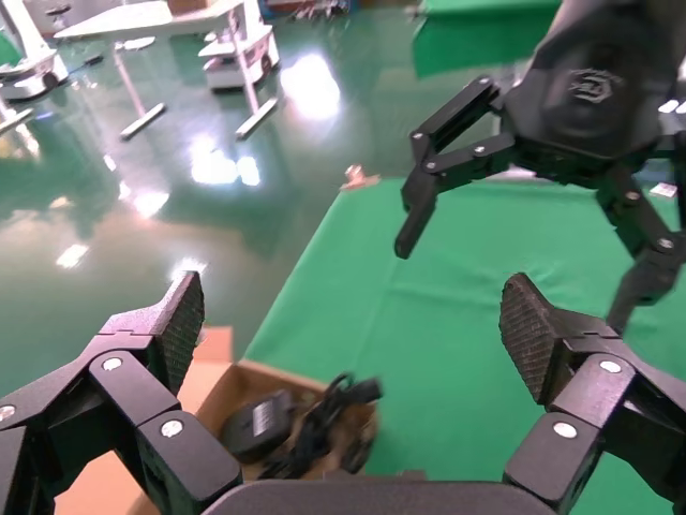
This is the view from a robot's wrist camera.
<question>For the spot at pixel column 362, row 196 and the mouse at column 259, row 424, how much farther from the camera is the first?</question>
<answer>16.0 inches</answer>
<question>For the spot at pixel column 567, row 205 and the spot at pixel column 255, row 422, how much farther from the camera is the first?</question>
<answer>11.4 inches</answer>
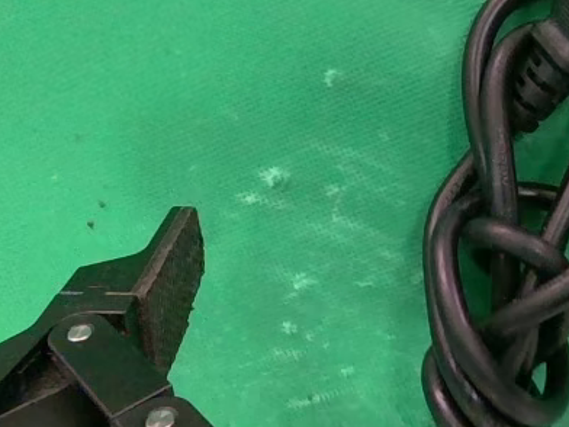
<question>For the spot at pixel column 70, row 321 and the spot at pixel column 141, row 419, how much farther from the camera is the first?</question>
<answer>0.9 inches</answer>
